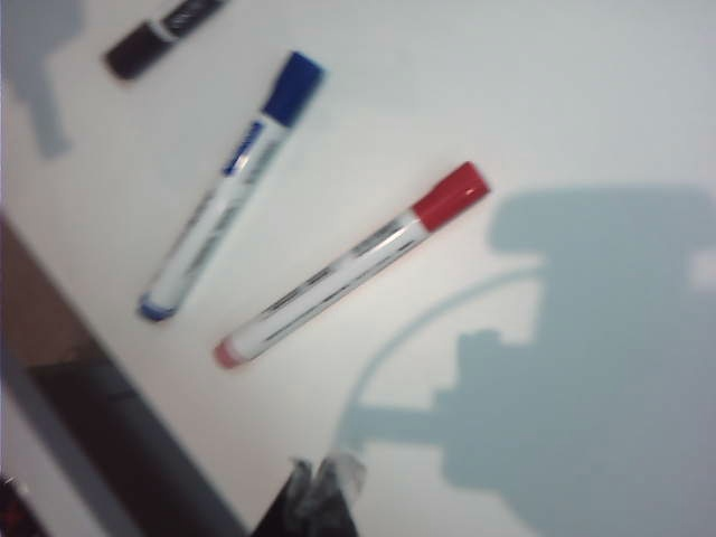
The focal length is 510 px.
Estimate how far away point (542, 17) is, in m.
0.22
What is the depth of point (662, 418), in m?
0.21
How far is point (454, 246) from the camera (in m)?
0.23
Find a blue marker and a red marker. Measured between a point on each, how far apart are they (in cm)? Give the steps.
Blue marker: pixel (231, 184), depth ≈ 24.4 cm
Red marker: pixel (352, 265), depth ≈ 23.7 cm
Gap across the image ≈ 7.0 cm
Depth gap = 24.4 - 23.7 = 0.7 cm
Straight-line distance = √(gap across the image² + depth gap²) = √(7.0² + 0.7²) = 7.0 cm
